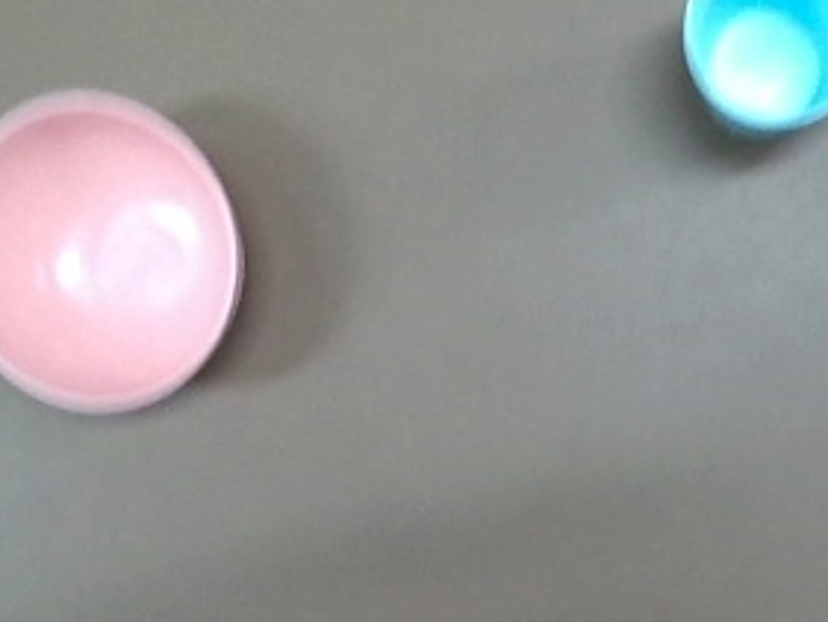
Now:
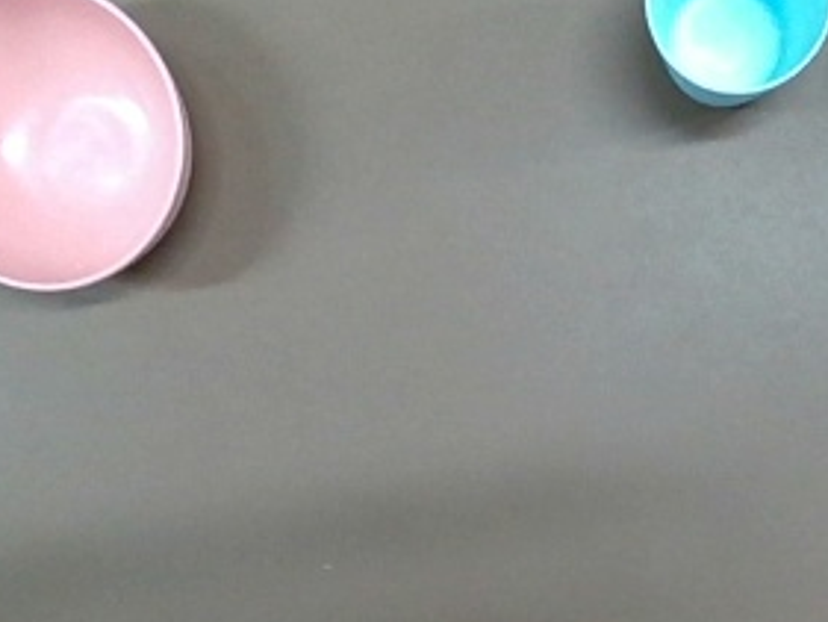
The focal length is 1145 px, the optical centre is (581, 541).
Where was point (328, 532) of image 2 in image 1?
[420, 611]
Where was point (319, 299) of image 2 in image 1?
[385, 378]
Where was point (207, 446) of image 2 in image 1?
[289, 539]
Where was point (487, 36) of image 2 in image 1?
[523, 95]
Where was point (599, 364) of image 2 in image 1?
[675, 408]
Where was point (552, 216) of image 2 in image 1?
[609, 266]
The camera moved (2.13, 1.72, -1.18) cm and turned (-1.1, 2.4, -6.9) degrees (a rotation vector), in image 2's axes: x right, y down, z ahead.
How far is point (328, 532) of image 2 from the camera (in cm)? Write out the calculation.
In image 1: (420, 611)
Lens distortion: small
With the camera's turn undone = (420, 611) rotated by (1.1, -2.4, 6.9) degrees = (365, 567)
Parallax in x = 365 - 328 = 37 px
Pixels from centre = 365 - 581 = -216 px
Depth = (focal length · move right - pixels from centre · move ahead) / parallax = (1145 · 2.13 - (-216) · (-1.18)) / 37 = (2438.85 - 254.88) / 37 = 2183.97 / 37 = 59.0 cm
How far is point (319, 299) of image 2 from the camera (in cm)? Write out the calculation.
In image 1: (385, 378)
Lens distortion: small
With the camera's turn undone = (385, 378) rotated by (1.1, -2.4, 6.9) degrees = (357, 329)
Parallax in x = 357 - 319 = 38 px
Pixels from centre = 357 - 581 = -224 px
Depth = (focal length · move right - pixels from centre · move ahead) / parallax = (1145 · 2.13 - (-224) · (-1.18)) / 38 = (2438.85 - 264.32) / 38 = 2174.53 / 38 = 57.2 cm
